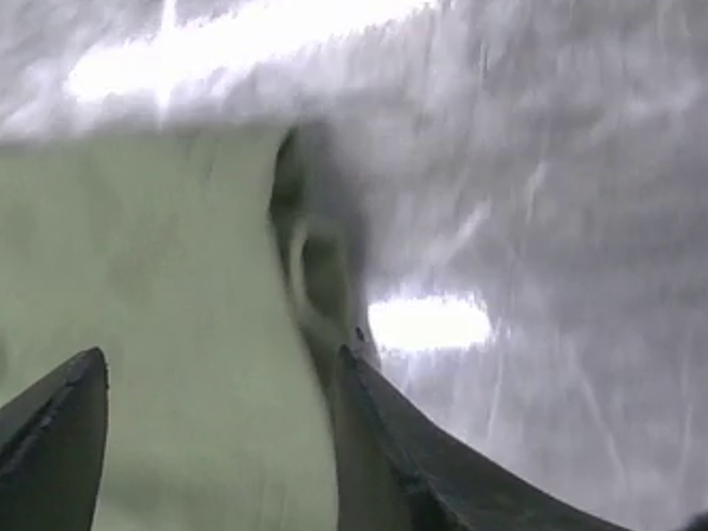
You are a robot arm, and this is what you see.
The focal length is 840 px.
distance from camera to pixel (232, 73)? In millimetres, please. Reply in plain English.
The depth of pixel (232, 73) is 200mm.
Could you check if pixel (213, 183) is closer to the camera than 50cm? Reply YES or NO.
YES
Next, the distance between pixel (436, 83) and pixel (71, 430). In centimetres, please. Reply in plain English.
The distance of pixel (436, 83) from pixel (71, 430) is about 11.0cm.
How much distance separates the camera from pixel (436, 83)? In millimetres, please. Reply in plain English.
The z-distance from the camera to pixel (436, 83) is 185mm.
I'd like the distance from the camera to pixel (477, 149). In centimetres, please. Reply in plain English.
In camera coordinates, pixel (477, 149) has a depth of 18.6cm.
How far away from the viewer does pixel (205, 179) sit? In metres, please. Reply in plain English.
From where the picture was taken, pixel (205, 179) is about 0.207m away.
